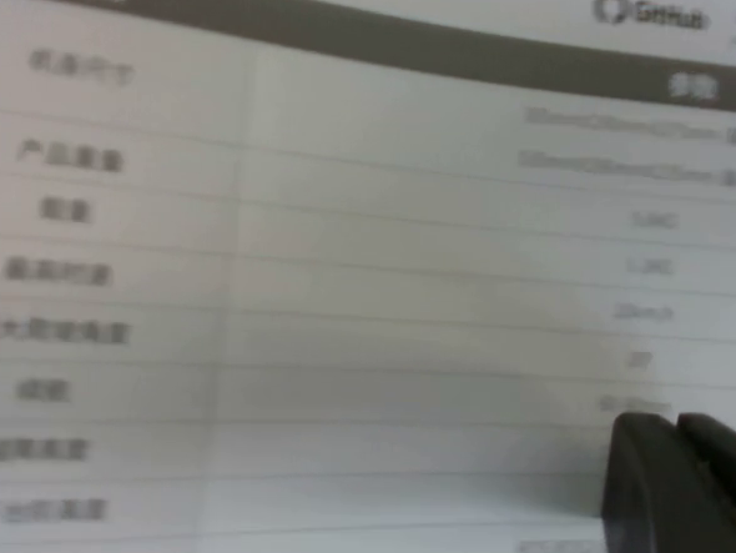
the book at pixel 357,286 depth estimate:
0.128 metres
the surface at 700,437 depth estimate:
0.101 metres
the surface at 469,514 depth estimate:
0.141 metres
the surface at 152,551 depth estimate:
0.123 metres
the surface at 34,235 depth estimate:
0.121 metres
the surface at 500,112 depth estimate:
0.147 metres
